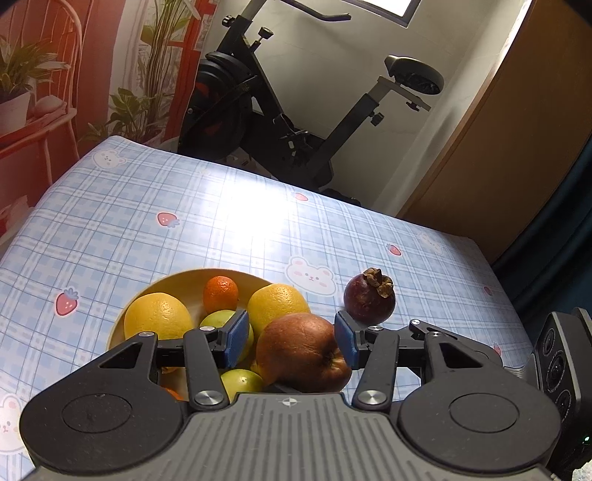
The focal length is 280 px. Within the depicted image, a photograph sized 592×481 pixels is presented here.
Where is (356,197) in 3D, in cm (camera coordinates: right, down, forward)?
(33.1, -26.9, 138.4)

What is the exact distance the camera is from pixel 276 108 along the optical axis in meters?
0.951

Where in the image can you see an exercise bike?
(281, 110)

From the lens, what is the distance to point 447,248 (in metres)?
0.544

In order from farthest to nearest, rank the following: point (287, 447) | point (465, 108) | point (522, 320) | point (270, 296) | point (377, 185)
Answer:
point (377, 185), point (465, 108), point (522, 320), point (270, 296), point (287, 447)

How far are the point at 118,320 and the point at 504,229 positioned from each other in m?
0.834

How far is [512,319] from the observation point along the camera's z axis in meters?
0.457

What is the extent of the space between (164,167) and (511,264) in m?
0.876

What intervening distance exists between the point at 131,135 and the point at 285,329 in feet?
2.974

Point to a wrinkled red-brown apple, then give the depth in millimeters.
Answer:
(303,351), 149 millimeters

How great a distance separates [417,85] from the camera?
735 mm

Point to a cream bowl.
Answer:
(173, 285)

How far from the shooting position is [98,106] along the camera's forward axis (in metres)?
0.568

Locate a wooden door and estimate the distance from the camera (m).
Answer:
(499, 147), 0.495 m

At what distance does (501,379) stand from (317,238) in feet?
1.136

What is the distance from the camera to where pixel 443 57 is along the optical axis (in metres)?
0.848

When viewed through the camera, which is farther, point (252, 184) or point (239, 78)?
point (239, 78)

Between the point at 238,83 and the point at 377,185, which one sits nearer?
the point at 238,83

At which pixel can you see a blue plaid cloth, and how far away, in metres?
[221, 221], 0.350 metres

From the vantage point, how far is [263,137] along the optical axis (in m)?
1.071

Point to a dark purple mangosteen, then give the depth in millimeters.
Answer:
(370, 300), 283 millimeters

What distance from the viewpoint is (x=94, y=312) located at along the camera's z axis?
206 mm

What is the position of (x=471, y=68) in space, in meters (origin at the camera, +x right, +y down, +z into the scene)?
(0.637, -0.644, 0.677)
